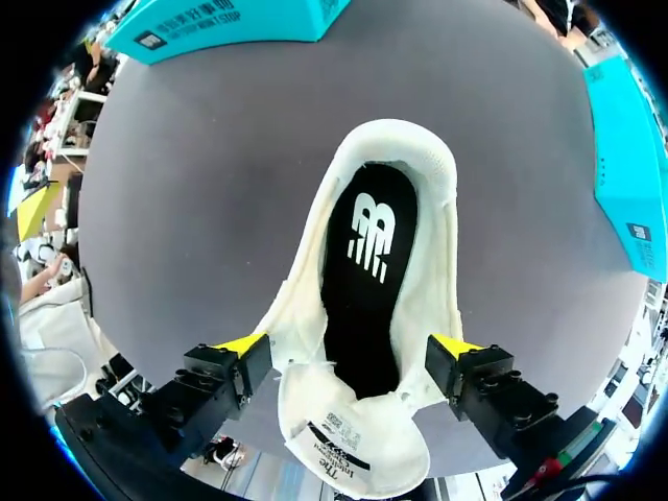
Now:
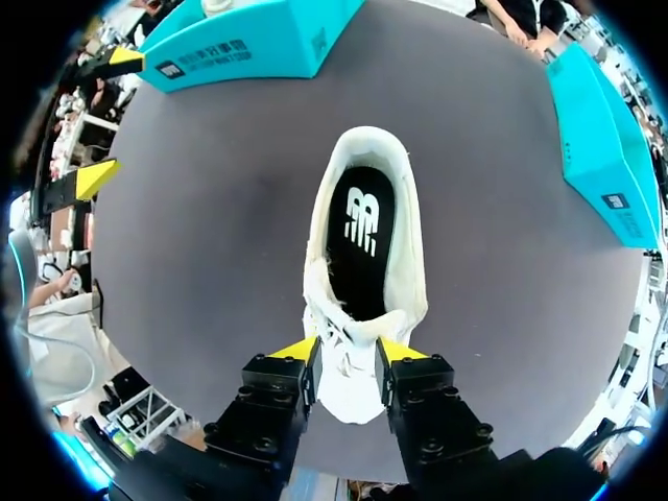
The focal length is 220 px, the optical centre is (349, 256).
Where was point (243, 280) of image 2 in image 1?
[232, 279]
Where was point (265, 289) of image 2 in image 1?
[256, 291]
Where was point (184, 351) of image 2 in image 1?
[175, 345]
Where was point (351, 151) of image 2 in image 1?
[364, 154]
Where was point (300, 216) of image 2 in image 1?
[295, 211]
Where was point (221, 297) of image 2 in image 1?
[210, 296]
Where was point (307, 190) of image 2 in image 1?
[304, 180]
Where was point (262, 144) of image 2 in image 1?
[253, 122]
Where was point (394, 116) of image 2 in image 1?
[414, 97]
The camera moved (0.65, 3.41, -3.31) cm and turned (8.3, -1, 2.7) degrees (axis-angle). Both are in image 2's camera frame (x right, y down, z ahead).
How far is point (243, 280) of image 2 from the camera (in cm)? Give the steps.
Same point in image 1: (232, 279)
Lens distortion: too large to triangulate
Depth: about 24.8 cm
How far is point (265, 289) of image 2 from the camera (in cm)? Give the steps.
Same point in image 1: (256, 291)
Lens distortion: small
With the camera's turn undone = (256, 291) rotated by (-8.3, 1, -2.7) degrees = (260, 329)
Parallax in y = 329 - 289 = 40 px
Pixels from centre = 329 - 256 = 73 px
Depth = (focal length * move down - pixels from centre * move ahead) / parallax = (220 * 3.41 - 73 * (-3.31)) / 40 = (750.2 - (-241.63)) / 40 = 991.83 / 40 = 24.8 cm
